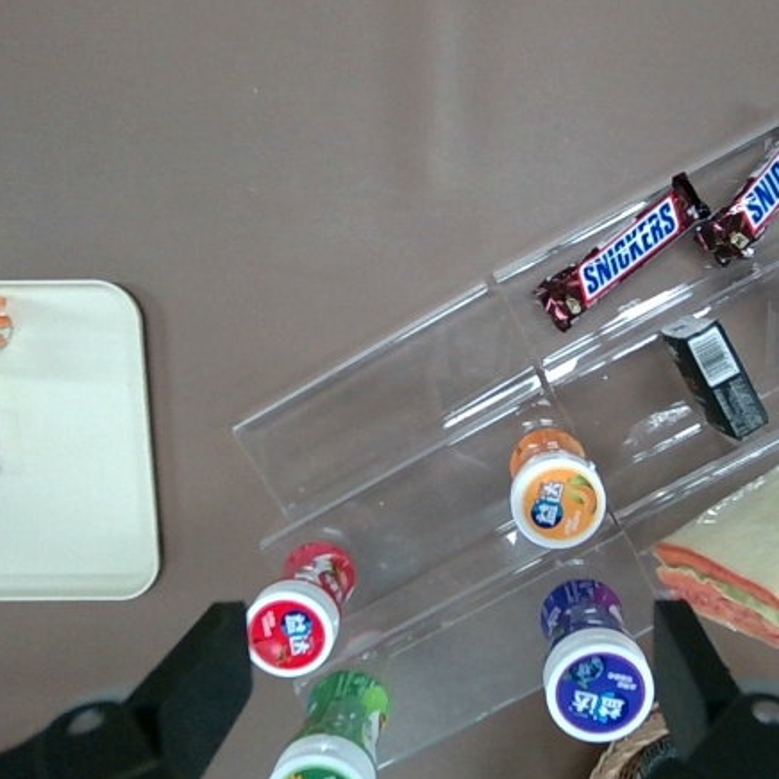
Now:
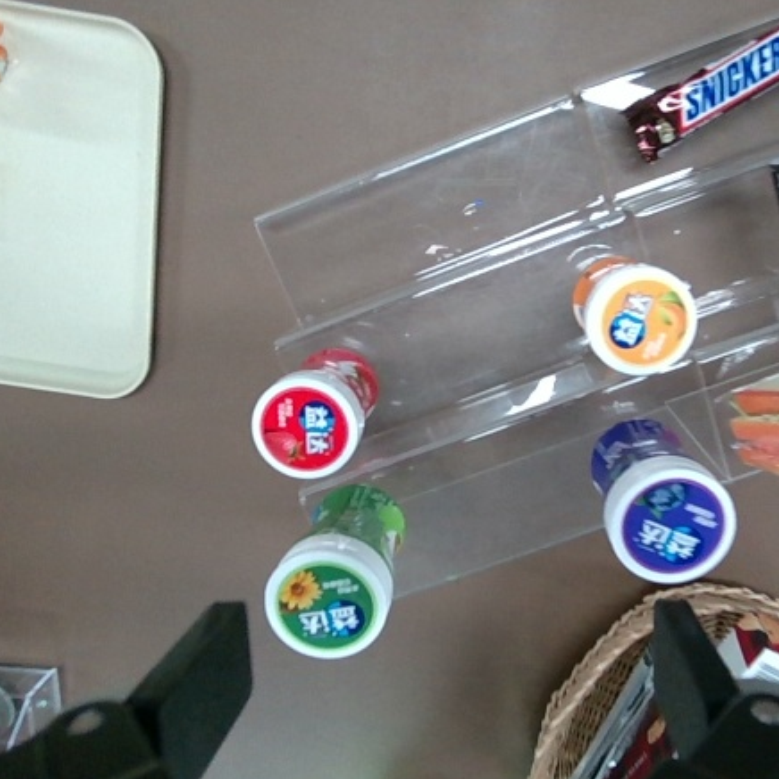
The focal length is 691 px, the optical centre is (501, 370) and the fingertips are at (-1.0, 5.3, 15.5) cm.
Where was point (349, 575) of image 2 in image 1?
[333, 774]
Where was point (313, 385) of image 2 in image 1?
[289, 596]
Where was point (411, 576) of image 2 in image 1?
[402, 742]
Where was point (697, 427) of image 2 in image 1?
[630, 578]
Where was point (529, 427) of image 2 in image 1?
[483, 600]
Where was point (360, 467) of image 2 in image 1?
[346, 648]
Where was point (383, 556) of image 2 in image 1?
[363, 746]
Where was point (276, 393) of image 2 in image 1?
[259, 608]
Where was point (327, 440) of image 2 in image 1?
[308, 641]
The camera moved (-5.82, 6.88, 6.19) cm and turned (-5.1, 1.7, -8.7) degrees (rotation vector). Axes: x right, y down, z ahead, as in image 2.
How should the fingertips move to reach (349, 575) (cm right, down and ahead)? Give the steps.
Match in image 1: (333, 774)
Lens distortion: small
Corrected for the turn = (333, 774) rotated by (5.1, -1.7, 8.7) degrees = (266, 669)
Disparity in y = 669 - 575 = 94 px
Pixels from centre = 669 - 370 = 299 px
Depth = (focal length × move down - pixels from centre × move ahead) / disparity = (691 × 6.88 - 299 × 6.19) / 94 = (4754.08 - 1850.81) / 94 = 2903.27 / 94 = 30.9 cm
Right of the camera = (x - centre x) × depth / focal length = (349 - 501) × 30.9 / 691 = -6.8 cm
Down from the camera = (y - centre y) × depth / focal length = (575 - 370) × 30.9 / 691 = 9.2 cm
From the fingertips = (right, down, depth) - fingertips = (-6.8, 9.2, 30.9) - (-1.0, 5.3, 15.5) = (-5.8, 3.9, 15.4) cm
Between the fingers? no
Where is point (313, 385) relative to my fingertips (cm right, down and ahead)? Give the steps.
Match in image 1: (289, 596)
Lens distortion: small
Corrected for the turn = (289, 596) rotated by (5.1, -1.7, 8.7) degrees = (245, 496)
Disparity in y = 496 - 385 = 111 px
Pixels from centre = 496 - 370 = 126 px
Depth = (focal length × move down - pixels from centre × move ahead) / disparity = (691 × 6.88 - 126 × 6.19) / 111 = (4754.08 - 779.94) / 111 = 3974.14 / 111 = 35.8 cm
Right of the camera = (x - centre x) × depth / focal length = (313 - 501) × 35.8 / 691 = -9.7 cm
Down from the camera = (y - centre y) × depth / focal length = (385 - 370) × 35.8 / 691 = 0.8 cm
From the fingertips = (right, down, depth) - fingertips = (-9.7, 0.8, 35.8) - (-1.0, 5.3, 15.5) = (-8.7, -4.5, 20.3) cm
Between the fingers? no
